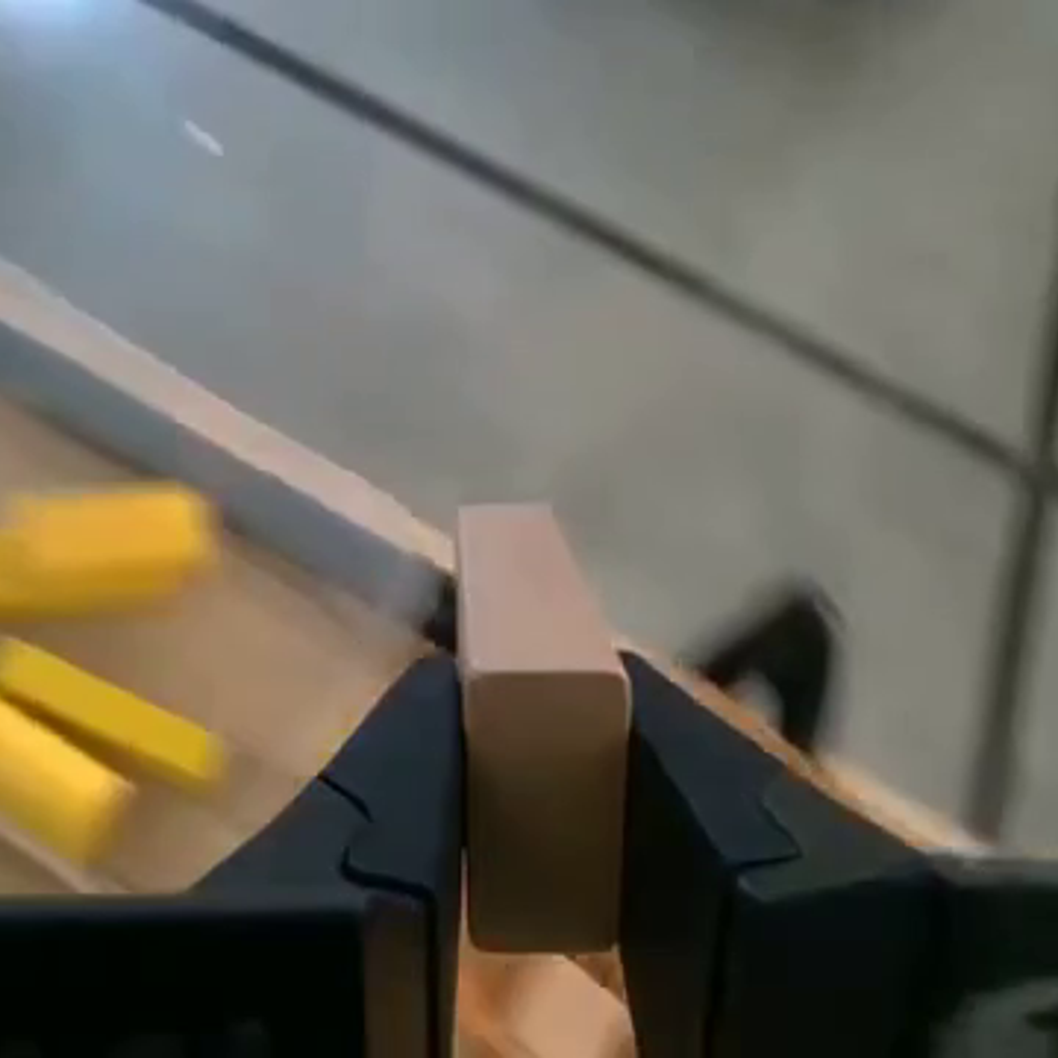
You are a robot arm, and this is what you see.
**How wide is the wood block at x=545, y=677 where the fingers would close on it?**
0.014 m

